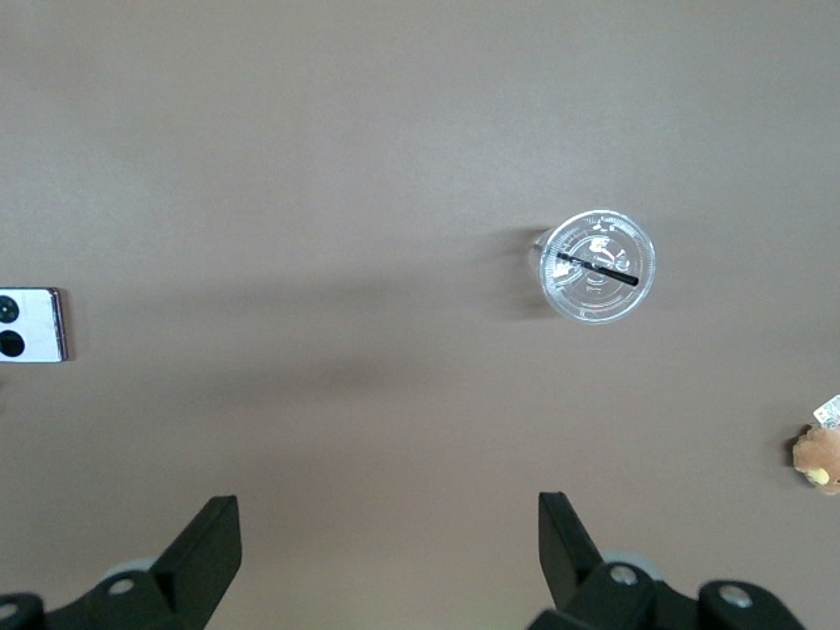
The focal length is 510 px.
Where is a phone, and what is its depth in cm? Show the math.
Location: (33, 337)
Edge pixels: (34, 288), (34, 361)
Apparent size = 361 - 288 = 73 px
Real size ~ 8.5 cm
Distance from the camera = focal length * real size / apparent size = 510 * 8.5 / 73 = 59.4 cm
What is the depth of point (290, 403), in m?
0.601
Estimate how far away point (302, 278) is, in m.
0.574
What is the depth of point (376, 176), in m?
0.553
